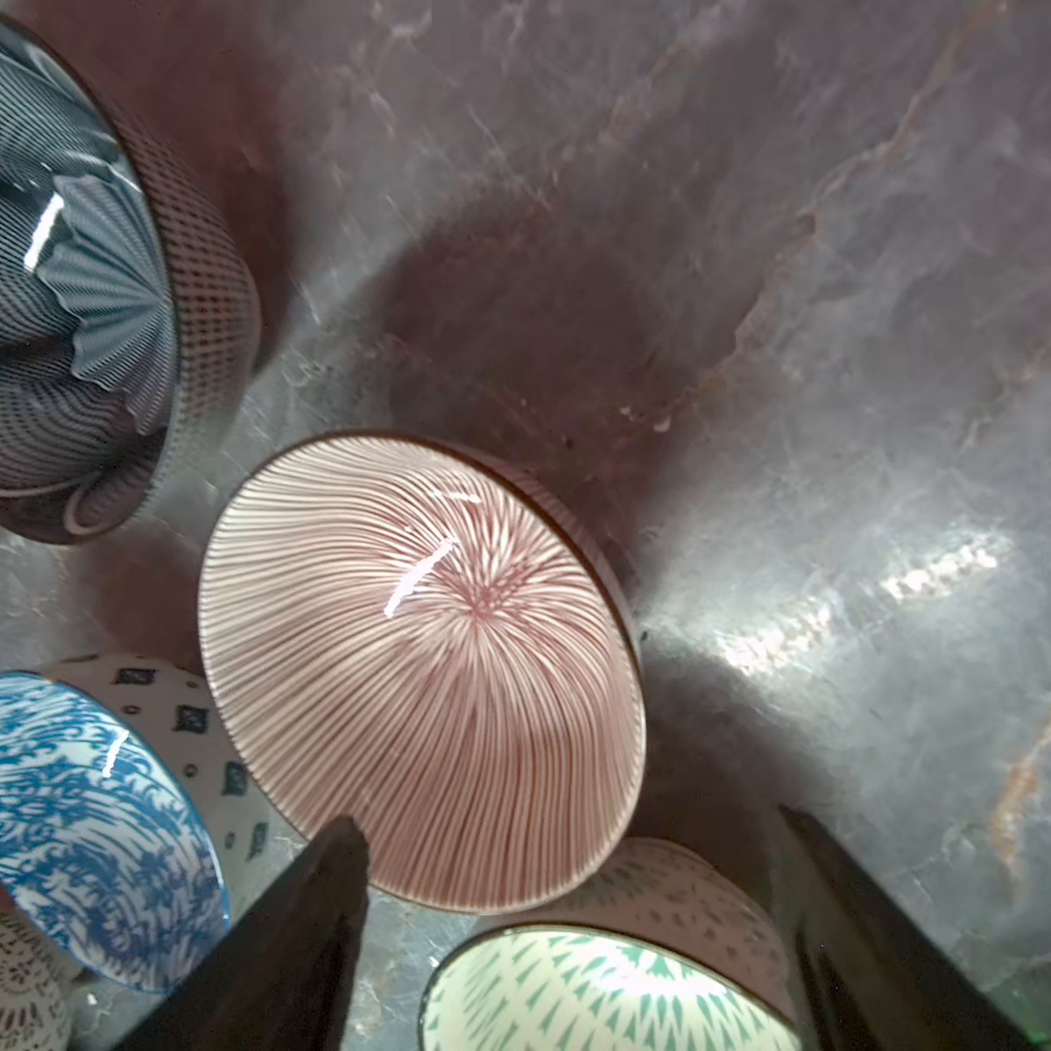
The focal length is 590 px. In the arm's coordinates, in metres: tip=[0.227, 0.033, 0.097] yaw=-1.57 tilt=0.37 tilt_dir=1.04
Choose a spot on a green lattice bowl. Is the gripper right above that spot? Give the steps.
Green lattice bowl: at (686, 932)
Where the gripper would land: (659, 612)
Error right in the image ≈ 0.018 m
Error up in the image ≈ -0.050 m
Image right, in the arm's axes = (cos(yaw), sin(yaw)) = (cos(-1.57), sin(-1.57)) = (0.001, -1.000)
Image up, in the arm's axes = (-sin(yaw), cos(yaw)) = (1.000, 0.001)
Move = error right * image right + error up * image up = 0.018 * (0.001, -1.000) + (-0.050) * (1.000, 0.001) = (-0.050, -0.018) m
Goal = tip + move = (0.227, 0.033) + (-0.050, -0.018) = (0.177, 0.015) m
Distance to move = sqrt((-0.050)^2 + (-0.018)^2) = 0.053 m
Lined up (within 0.02 m)? 0.053 >= 0.02, so no
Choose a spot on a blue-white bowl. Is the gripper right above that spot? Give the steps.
Blue-white bowl: at (84, 819)
Where the gripper would land: (659, 612)
Error right in the image ≈ -0.215 m
Error up in the image ≈ -0.099 m
Image right, in the arm's axes = (cos(yaw), sin(yaw)) = (cos(-1.57), sin(-1.57)) = (0.001, -1.000)
Image up, in the arm's axes = (-sin(yaw), cos(yaw)) = (1.000, 0.001)
Move = error right * image right + error up * image up = -0.215 * (0.001, -1.000) + (-0.099) * (1.000, 0.001) = (-0.099, 0.215) m
Goal = tip + move = (0.227, 0.033) + (-0.099, 0.215) = (0.128, 0.248) m
Distance to move = sqrt((-0.099)^2 + 0.215^2) = 0.237 m
Lined up (within 0.02 m)? 0.237 >= 0.02, so no
